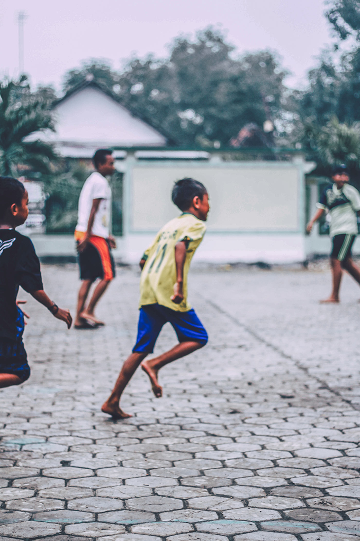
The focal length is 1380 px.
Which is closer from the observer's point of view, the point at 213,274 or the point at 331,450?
the point at 331,450

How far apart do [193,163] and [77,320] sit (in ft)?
61.4

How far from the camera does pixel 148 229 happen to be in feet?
107

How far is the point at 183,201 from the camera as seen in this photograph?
27.4 ft

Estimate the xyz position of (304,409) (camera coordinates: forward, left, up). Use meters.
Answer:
(8.63, -0.78, -0.87)

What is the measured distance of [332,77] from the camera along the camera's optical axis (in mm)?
59087

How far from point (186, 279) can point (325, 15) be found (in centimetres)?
4801

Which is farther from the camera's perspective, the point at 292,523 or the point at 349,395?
the point at 349,395

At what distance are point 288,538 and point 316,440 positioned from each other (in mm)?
2431

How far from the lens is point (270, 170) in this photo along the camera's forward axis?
33.5 metres

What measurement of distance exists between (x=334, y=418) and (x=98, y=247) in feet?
22.1

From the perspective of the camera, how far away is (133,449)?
7.16 m

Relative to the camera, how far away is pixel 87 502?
226 inches

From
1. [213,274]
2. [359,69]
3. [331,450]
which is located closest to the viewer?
[331,450]

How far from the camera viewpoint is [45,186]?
3326 centimetres

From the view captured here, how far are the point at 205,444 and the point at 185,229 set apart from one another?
4.47 ft

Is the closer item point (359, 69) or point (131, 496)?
point (131, 496)

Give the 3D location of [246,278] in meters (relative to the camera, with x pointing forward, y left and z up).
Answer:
(28.64, -1.39, -0.16)

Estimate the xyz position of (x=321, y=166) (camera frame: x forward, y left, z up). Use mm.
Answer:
(35222, -3615, 2643)

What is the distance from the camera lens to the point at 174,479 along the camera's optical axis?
6.32m

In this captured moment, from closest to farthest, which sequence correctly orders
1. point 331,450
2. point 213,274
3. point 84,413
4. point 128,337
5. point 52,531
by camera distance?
1. point 52,531
2. point 331,450
3. point 84,413
4. point 128,337
5. point 213,274

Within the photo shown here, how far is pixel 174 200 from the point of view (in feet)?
27.6

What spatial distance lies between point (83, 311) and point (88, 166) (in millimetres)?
22478
